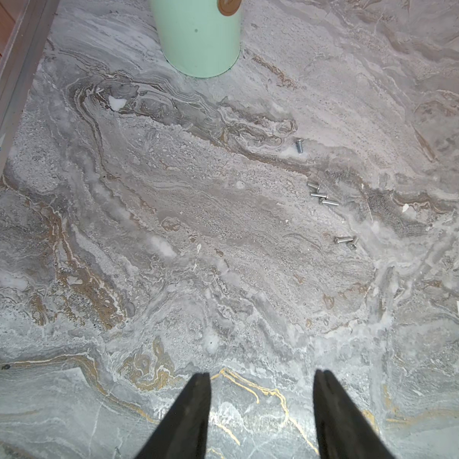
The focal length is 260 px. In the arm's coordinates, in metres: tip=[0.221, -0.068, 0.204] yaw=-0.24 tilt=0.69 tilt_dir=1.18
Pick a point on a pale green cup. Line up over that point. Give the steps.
Pale green cup: at (197, 26)
Spot straight below the gripper: (240, 323)
Offset right in the image ≈ -0.050 m
Offset up in the image ≈ 0.289 m
Image right, in the arm's axes = (cos(yaw), sin(yaw)) = (cos(-0.24), sin(-0.24)) = (0.971, -0.238)
Image up, in the arm's axes = (-sin(yaw), cos(yaw)) = (0.238, 0.971)
Move = offset right * image right + offset up * image up = -0.050 * (0.971, -0.238) + 0.289 * (0.238, 0.971) = (0.020, 0.293) m
New position = tip + move = (0.221, -0.068) + (0.020, 0.293) = (0.241, 0.225) m
Distance to move = sqrt(0.020^2 + 0.293^2) = 0.294 m
Already lined up (within 0.02 m)? 0.294 >= 0.02, so no
